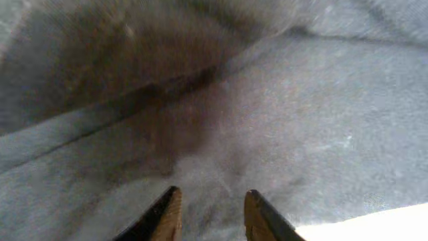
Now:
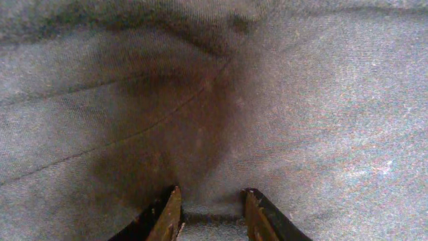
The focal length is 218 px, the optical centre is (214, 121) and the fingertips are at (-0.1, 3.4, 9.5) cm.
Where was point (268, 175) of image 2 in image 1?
[252, 150]
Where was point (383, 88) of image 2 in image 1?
[346, 75]
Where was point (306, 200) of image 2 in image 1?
[283, 170]
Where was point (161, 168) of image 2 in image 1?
[158, 143]
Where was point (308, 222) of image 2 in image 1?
[284, 188]
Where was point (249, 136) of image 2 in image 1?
[234, 115]
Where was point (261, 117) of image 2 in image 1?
[245, 98]
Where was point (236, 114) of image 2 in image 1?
[222, 96]
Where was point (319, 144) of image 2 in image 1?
[294, 122]
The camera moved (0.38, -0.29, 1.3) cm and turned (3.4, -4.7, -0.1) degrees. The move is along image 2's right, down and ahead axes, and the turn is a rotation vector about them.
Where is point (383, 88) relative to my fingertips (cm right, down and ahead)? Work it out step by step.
In image 1: (346, 75)
Lens distortion: small
Without the rotation = (346, 75) rotated by (-3.4, 4.7, 0.1) degrees = (370, 86)
Parallax in x = 370 - 383 = -13 px
Pixels from centre = 370 - 214 = 156 px
Depth = (focal length × move right - pixels from centre × move ahead) / parallax = (218 × 0.38 - 156 × 1.3) / (-13) = (82.84 - 202.8) / (-13) = -119.96 / (-13) = 9.2 cm
Right of the camera = (x - centre x) × depth / focal length = (383 - 214) × 9.2 / 218 = 7.1 cm
Down from the camera = (y - centre y) × depth / focal length = (88 - 121) × 9.2 / 218 = -1.4 cm
Offset = (right, down, depth) - fingertips = (7.1, -1.4, 9.2) - (-0.1, 3.4, 9.5) = (7.2, -4.8, -0.3) cm
Would the fingertips close on that exact spot? no
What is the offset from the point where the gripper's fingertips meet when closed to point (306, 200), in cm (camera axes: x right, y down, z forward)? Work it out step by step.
In image 1: (283, 170)
Lens distortion: small
Without the rotation = (283, 170) rotated by (-3.4, 4.7, 0.1) degrees = (304, 186)
Parallax in y = 186 - 200 = -14 px
Pixels from centre = 186 - 121 = 65 px
Depth = (focal length × move down - pixels from centre × move ahead) / parallax = (218 × (-0.29) - 65 × 1.3) / (-14) = (-63.22 - 84.5) / (-14) = -147.72 / (-14) = 10.6 cm
Right of the camera = (x - centre x) × depth / focal length = (306 - 214) × 10.6 / 218 = 4.5 cm
Down from the camera = (y - centre y) × depth / focal length = (200 - 121) × 10.6 / 218 = 3.8 cm
Offset = (right, down, depth) - fingertips = (4.5, 3.8, 10.6) - (-0.1, 3.4, 9.5) = (4.6, 0.4, 1.1) cm
Would the fingertips close on that exact spot? maybe
